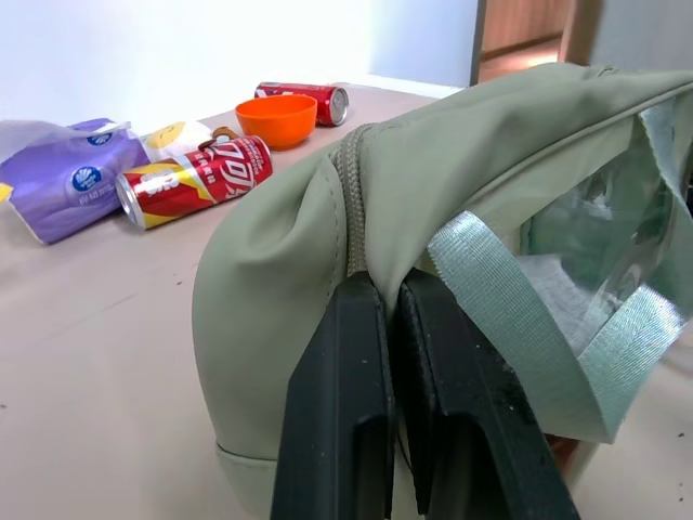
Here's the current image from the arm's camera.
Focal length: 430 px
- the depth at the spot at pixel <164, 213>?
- In camera coordinates, the spot at pixel <164, 213> has a depth of 38.4 cm.
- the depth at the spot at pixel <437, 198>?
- In camera coordinates, the spot at pixel <437, 198> has a depth of 9.7 cm.
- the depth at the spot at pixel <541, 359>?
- In camera coordinates, the spot at pixel <541, 359> has a depth of 10.3 cm.
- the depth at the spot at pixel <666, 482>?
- In camera coordinates, the spot at pixel <666, 482> has a depth of 17.8 cm.
